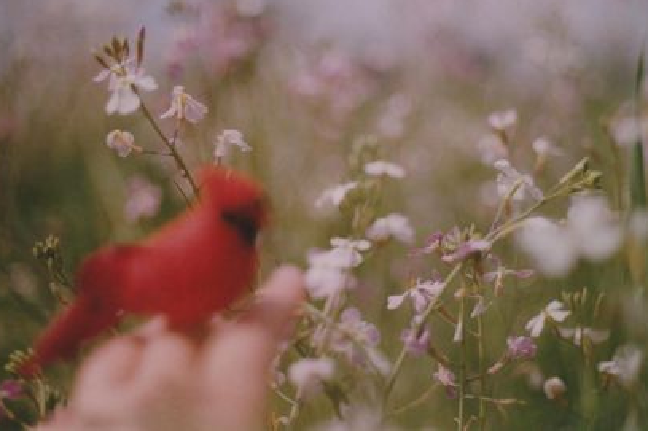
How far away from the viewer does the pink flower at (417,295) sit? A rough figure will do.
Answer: 0.48 m
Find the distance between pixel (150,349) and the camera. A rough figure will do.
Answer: 0.47 m
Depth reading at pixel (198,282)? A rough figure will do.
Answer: 0.47 m
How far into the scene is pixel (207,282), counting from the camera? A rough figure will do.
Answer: 0.47 m
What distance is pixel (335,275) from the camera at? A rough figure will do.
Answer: 0.44 m
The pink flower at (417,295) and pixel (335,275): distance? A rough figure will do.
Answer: 0.05 m
